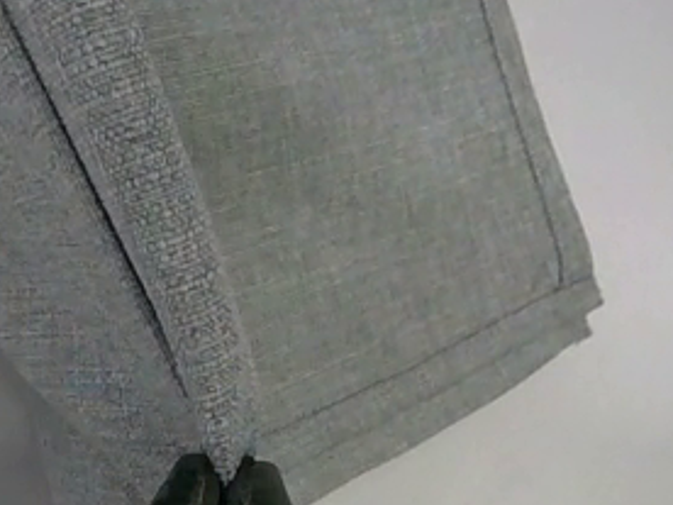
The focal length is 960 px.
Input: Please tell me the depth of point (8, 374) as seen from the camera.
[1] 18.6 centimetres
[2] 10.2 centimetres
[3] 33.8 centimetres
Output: [1]
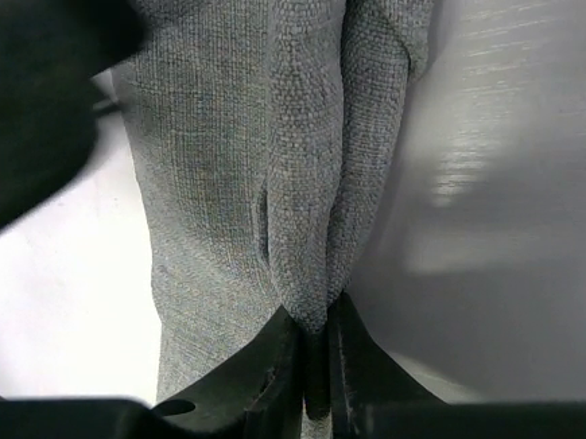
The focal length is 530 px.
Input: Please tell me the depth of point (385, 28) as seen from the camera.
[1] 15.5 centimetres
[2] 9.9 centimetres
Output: [2]
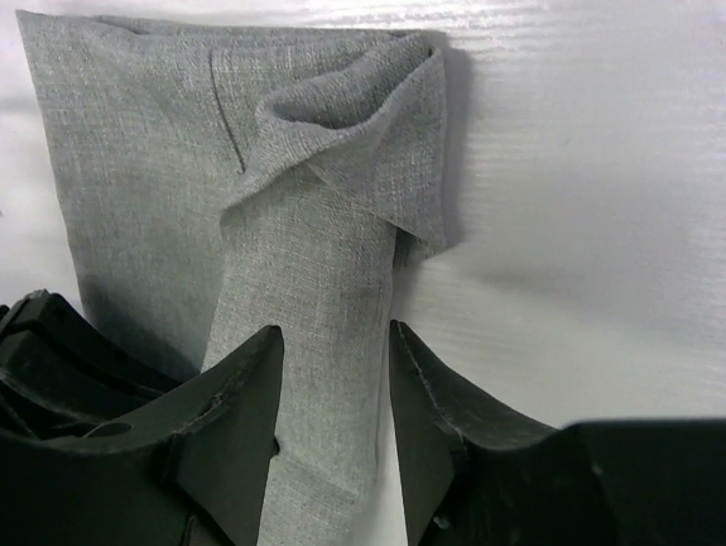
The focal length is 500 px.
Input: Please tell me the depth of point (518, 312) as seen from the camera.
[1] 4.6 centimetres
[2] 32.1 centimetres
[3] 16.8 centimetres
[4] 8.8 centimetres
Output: [3]
